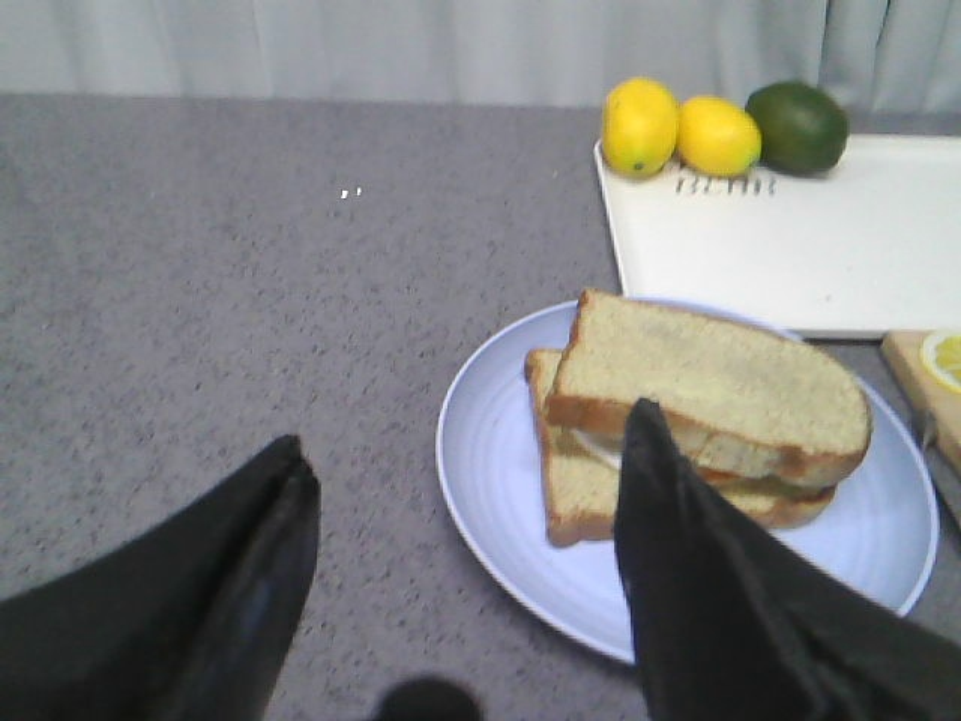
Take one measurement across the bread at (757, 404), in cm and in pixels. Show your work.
Actual span ~ 14.0 cm
Edge pixels: (564, 354), (870, 434)
Span in pixels = sqrt((870 - 564)**2 + (434 - 354)**2) = 316 px
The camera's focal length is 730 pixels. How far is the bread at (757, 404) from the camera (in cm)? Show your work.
Depth = focal length * actual span / span in pixels = 730 * 14.0 / 316 = 32.3 cm
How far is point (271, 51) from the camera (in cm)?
68.3
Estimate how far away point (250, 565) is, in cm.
8.7
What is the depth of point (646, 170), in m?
0.584
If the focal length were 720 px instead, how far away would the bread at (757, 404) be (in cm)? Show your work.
Depth = focal length * actual span / span in pixels = 720 * 14.0 / 316 = 31.9 cm
